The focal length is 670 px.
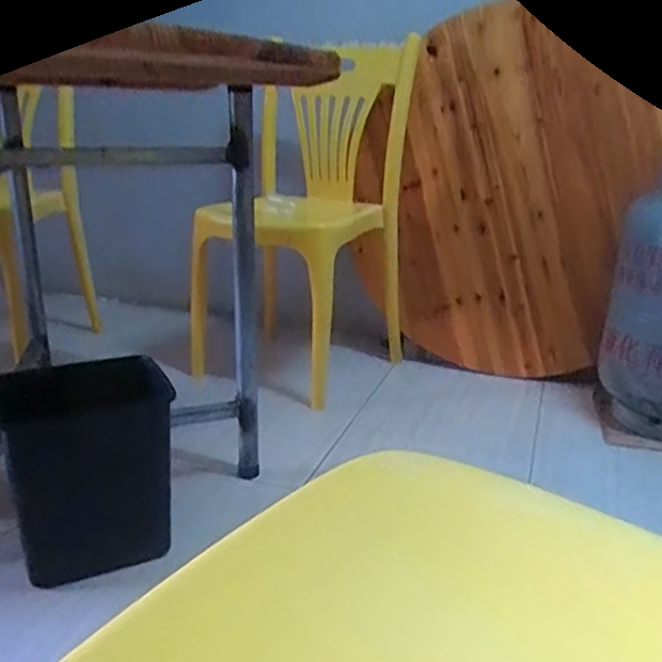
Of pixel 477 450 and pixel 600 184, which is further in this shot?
pixel 600 184

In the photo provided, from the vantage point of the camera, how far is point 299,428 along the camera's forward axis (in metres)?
1.58

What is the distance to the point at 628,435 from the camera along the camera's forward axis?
1.50 metres

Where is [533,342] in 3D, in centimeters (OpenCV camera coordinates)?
(55.2, 3.1, 184.1)

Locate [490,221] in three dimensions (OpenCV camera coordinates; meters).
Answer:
(0.431, -0.295, 1.821)

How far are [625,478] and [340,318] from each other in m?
0.89

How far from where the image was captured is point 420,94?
1.78 m

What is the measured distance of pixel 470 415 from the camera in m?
1.64

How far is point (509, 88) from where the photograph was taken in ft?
5.84

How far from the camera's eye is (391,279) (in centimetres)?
190.1

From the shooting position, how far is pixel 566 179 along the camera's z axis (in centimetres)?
176.0

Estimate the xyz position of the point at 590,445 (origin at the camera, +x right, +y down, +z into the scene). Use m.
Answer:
(0.584, 0.258, 1.515)

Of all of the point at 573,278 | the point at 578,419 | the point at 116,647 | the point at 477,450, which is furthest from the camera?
the point at 573,278

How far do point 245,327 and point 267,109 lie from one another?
2.721ft

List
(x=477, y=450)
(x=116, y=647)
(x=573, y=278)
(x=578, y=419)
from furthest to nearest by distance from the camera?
1. (x=573, y=278)
2. (x=578, y=419)
3. (x=477, y=450)
4. (x=116, y=647)

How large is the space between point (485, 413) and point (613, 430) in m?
0.29

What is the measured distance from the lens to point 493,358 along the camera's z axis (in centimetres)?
184.7

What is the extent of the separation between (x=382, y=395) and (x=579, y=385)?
1.765ft

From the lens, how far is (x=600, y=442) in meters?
1.53

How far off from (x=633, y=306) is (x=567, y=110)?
0.60m

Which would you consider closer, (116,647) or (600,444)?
(116,647)

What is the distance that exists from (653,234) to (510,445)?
54.7cm

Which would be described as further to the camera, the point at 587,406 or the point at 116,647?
the point at 587,406
